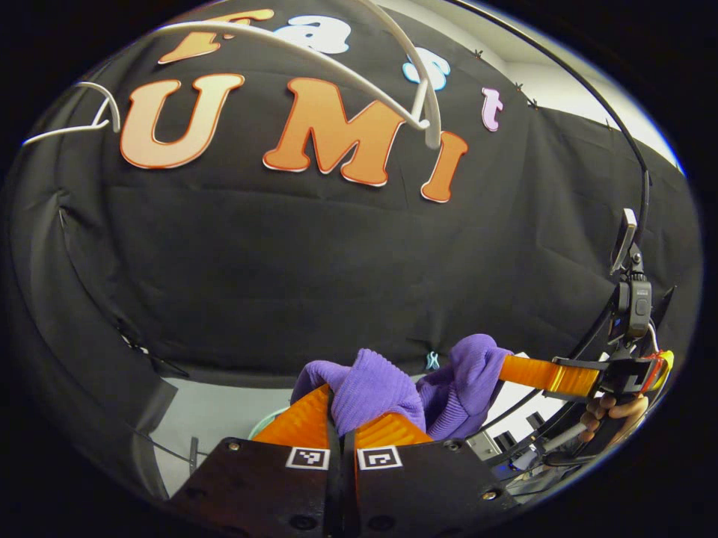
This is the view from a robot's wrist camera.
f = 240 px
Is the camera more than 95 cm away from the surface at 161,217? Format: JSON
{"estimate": false}
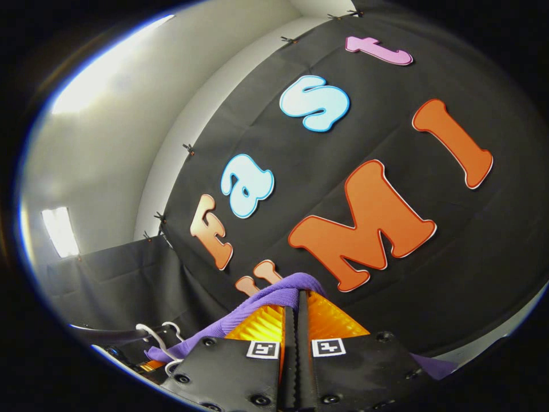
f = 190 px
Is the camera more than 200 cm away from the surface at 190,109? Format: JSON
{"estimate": false}
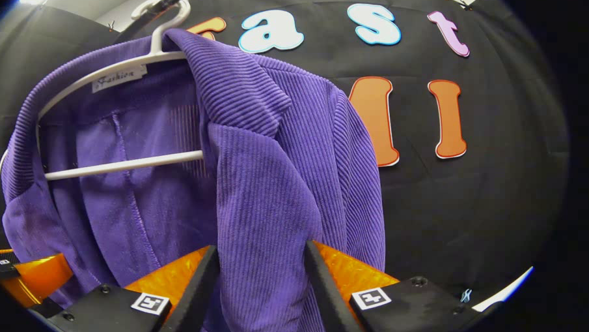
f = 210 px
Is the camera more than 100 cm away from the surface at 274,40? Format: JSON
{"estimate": false}
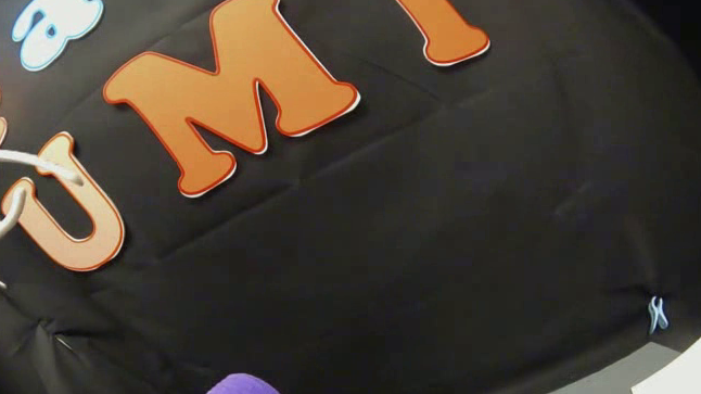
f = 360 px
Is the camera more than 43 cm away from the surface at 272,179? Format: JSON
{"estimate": true}
